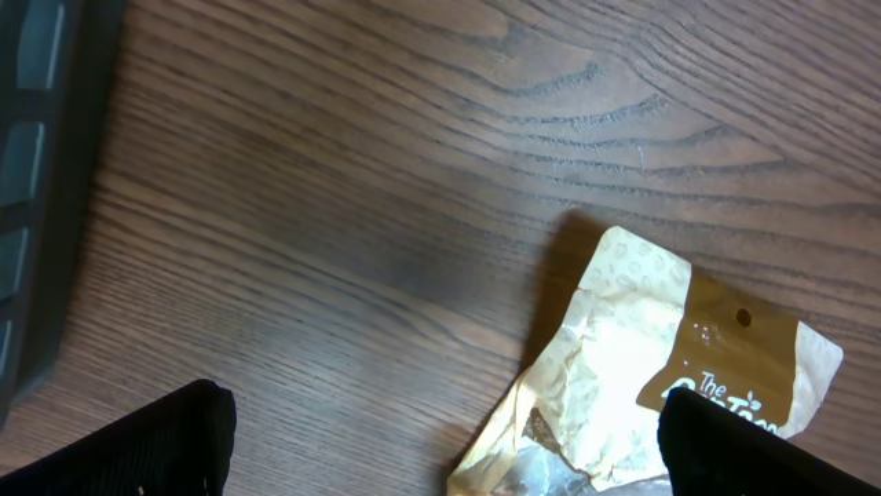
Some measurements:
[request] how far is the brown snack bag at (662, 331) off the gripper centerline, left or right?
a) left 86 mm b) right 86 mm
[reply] b) right 86 mm
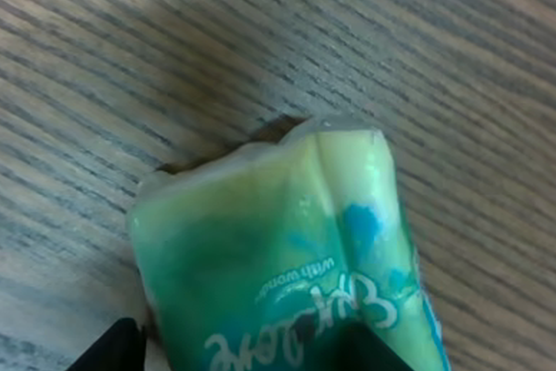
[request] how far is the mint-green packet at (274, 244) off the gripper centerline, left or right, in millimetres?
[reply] right 4 mm
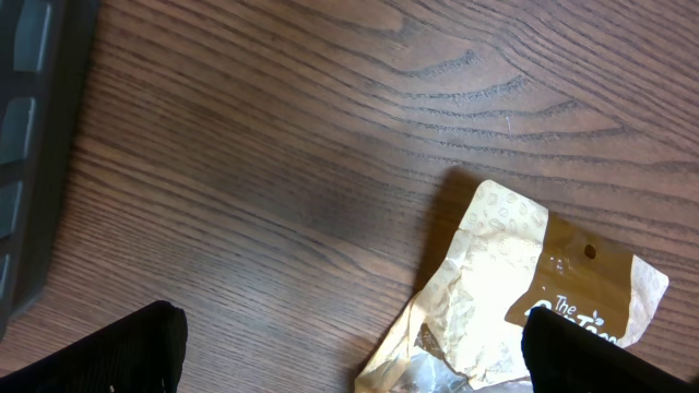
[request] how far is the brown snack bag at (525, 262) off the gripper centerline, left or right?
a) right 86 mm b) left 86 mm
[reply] a) right 86 mm
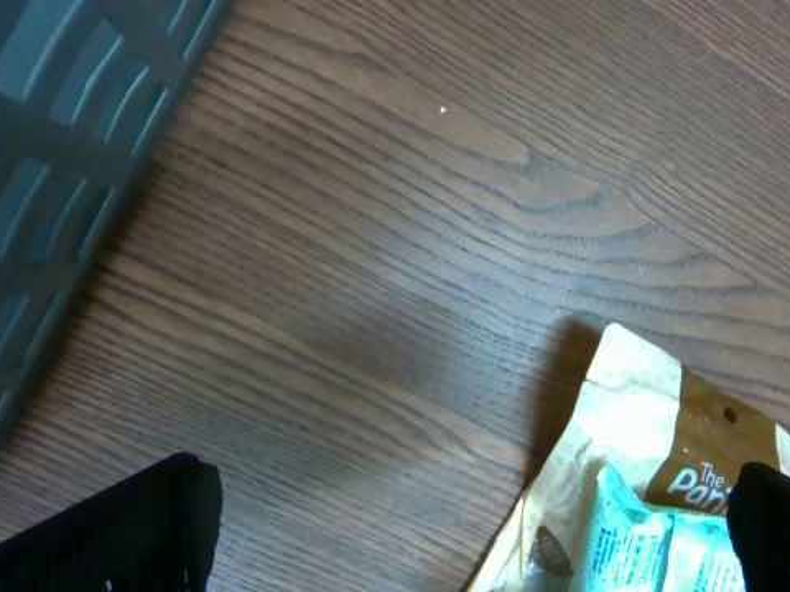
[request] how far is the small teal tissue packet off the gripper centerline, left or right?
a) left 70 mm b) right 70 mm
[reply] b) right 70 mm
